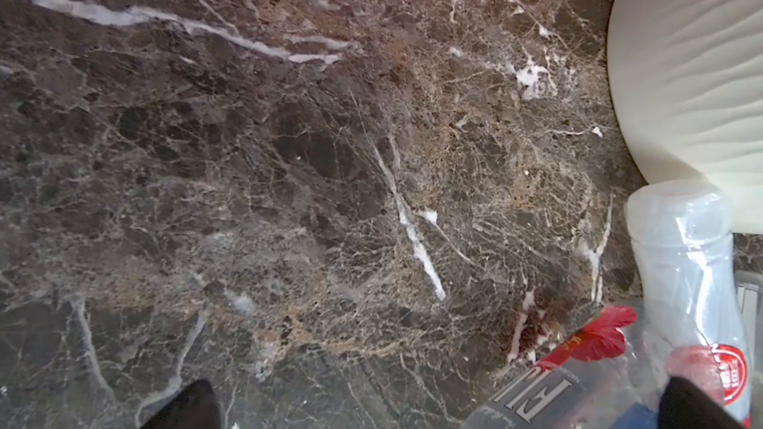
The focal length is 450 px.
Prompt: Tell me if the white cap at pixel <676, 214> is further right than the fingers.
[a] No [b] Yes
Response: [b]

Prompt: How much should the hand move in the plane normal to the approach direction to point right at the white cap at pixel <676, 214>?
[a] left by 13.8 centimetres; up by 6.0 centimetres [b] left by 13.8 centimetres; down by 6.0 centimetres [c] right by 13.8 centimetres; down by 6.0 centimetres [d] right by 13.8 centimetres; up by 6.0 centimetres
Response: [c]

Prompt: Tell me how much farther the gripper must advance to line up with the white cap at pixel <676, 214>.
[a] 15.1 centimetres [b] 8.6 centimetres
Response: [a]

